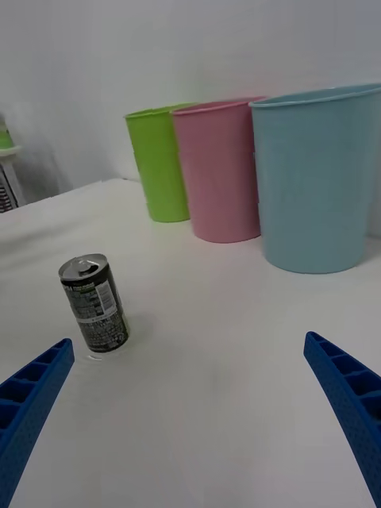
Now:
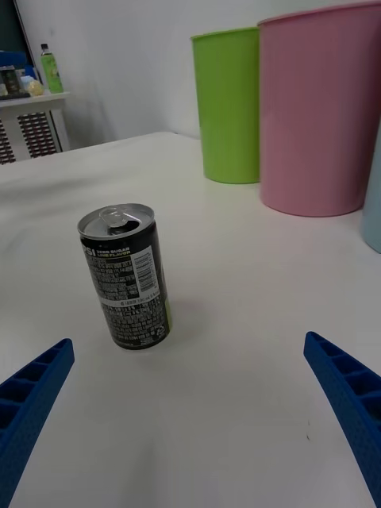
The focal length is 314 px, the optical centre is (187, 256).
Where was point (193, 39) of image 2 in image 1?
[126, 117]
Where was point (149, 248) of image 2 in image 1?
[107, 281]
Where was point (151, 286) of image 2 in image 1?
[111, 305]
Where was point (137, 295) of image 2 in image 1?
[102, 313]
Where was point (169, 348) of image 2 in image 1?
[128, 347]
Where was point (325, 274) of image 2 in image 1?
[234, 283]
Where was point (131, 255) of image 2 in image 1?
[95, 287]
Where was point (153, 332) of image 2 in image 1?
[117, 338]
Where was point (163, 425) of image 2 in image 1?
[128, 392]
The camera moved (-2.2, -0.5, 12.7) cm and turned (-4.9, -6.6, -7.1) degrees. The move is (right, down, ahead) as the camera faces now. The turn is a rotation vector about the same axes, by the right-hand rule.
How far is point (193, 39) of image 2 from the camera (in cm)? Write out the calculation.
In image 1: (126, 117)
Lens distortion: too large to triangulate
Estimated depth ≈ 46.6 cm
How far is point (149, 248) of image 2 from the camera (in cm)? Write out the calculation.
In image 1: (107, 281)
Lens distortion: small
Without the rotation = (107, 281) rotated by (4.9, 6.6, 7.1) degrees = (144, 246)
Shift in x = 144 − 149 = -5 px, too small to triangulate
Estimated depth ≈ 20.8 cm
